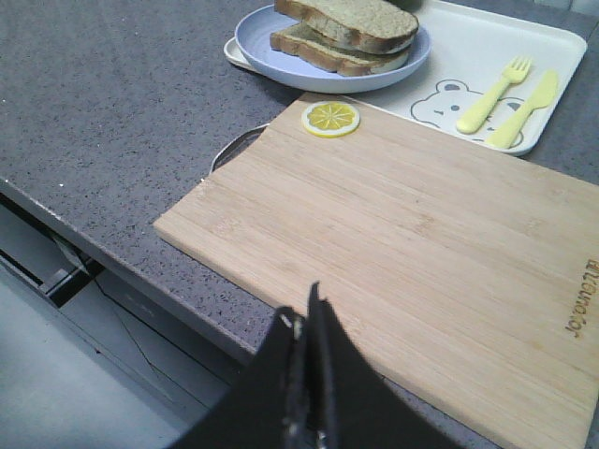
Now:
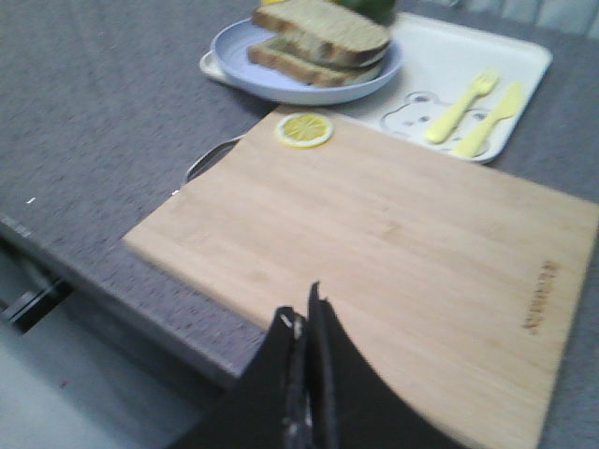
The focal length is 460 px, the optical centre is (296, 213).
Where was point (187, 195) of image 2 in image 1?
[215, 183]
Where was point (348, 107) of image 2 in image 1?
[376, 95]
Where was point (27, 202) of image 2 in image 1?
[58, 186]
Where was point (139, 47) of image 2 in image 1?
[163, 32]
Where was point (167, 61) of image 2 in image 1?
[191, 47]
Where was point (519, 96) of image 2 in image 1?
[555, 85]
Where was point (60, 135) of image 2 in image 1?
[86, 121]
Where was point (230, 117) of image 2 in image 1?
[255, 104]
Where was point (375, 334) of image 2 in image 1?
[409, 329]
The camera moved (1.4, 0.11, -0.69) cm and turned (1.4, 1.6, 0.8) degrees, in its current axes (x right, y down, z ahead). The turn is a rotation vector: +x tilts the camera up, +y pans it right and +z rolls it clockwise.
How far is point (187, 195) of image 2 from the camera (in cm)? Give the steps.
Same point in image 1: (215, 183)
Lens distortion: small
Without the rotation = (215, 183) rotated by (-1.4, -1.6, -0.8) degrees = (201, 195)
Disparity in x = 201 − 187 = 14 px
Pixels from centre = 201 − 296 = -95 px
Depth = (focal length × move right − pixels from centre × move ahead) / disparity = (460 × 1.4 − (-95) × (-0.69)) / 14 = (644 − 65.55) / 14 = 578.45 / 14 = 41.3 cm
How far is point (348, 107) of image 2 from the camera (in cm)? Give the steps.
Same point in image 1: (376, 95)
Lens distortion: small
Without the rotation = (376, 95) rotated by (-1.4, -1.6, -0.8) degrees = (361, 106)
Disparity in x = 361 − 348 = 13 px
Pixels from centre = 361 − 296 = 65 px
Depth = (focal length × move right − pixels from centre × move ahead) / disparity = (460 × 1.4 − 65 × (-0.69)) / 13 = (644 − (-44.85)) / 13 = 688.85 / 13 = 53.0 cm
